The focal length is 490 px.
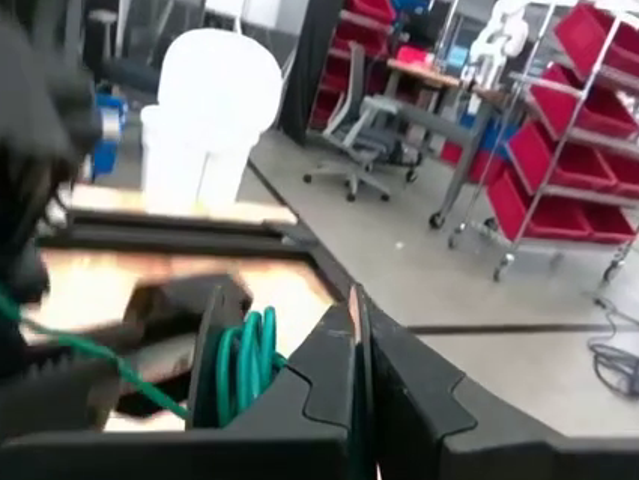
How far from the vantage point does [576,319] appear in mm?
2701

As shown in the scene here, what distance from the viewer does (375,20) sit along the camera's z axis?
4188mm

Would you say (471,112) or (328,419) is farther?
(471,112)

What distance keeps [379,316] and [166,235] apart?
50.5 cm

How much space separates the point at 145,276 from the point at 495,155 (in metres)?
3.06

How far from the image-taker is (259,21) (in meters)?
4.58

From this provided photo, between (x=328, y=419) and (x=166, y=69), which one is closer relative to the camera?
(x=328, y=419)

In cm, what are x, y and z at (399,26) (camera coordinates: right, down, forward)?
(70.7, -190.3, 435.2)

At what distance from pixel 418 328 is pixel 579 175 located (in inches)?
58.51

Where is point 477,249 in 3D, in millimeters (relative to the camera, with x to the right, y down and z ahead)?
(1071, 62, 3316)

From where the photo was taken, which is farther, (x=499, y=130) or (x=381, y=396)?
(x=499, y=130)

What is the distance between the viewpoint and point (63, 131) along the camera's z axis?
10.6 cm

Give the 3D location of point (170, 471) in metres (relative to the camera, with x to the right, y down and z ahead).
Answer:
(-0.011, 0.017, 0.034)

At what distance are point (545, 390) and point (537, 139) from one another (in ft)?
4.96

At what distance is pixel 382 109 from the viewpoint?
3.48 meters

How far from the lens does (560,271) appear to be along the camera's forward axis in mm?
3366

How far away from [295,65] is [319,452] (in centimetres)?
483.1

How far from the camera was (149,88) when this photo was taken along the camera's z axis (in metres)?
2.96

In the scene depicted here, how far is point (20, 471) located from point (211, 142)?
183.5cm

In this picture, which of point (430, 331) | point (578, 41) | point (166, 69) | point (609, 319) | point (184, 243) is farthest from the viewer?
point (609, 319)

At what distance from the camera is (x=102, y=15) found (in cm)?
283.8

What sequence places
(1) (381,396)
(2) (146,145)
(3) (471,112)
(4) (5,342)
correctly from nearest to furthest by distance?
(1) (381,396), (4) (5,342), (2) (146,145), (3) (471,112)

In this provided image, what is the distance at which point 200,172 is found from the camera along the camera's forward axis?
1.88 m
